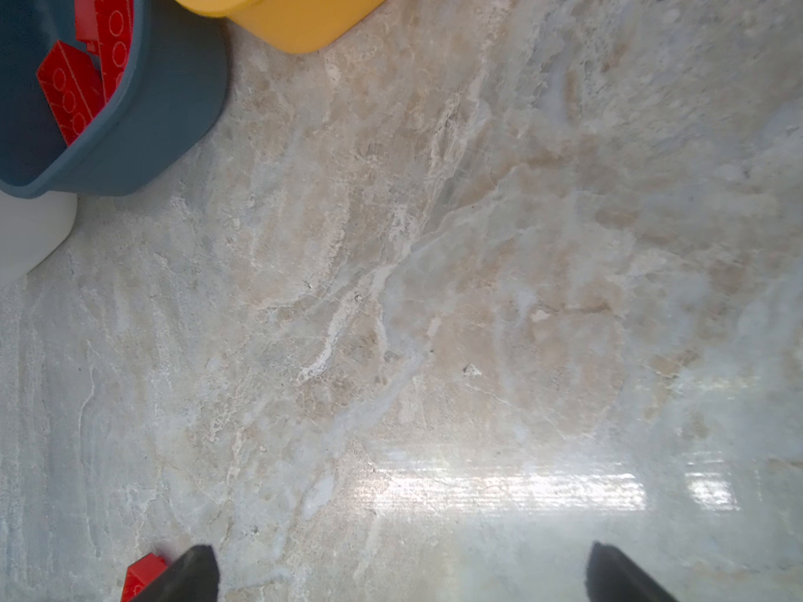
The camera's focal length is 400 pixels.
What is the depth gap between the gripper fingertips and the yellow tub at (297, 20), along the approach direction only? Answer: 6.4 inches
Figure out whether the yellow tub lies left or right of the hand. Answer: left
gripper cam: up or down to line up with the yellow tub? Answer: up
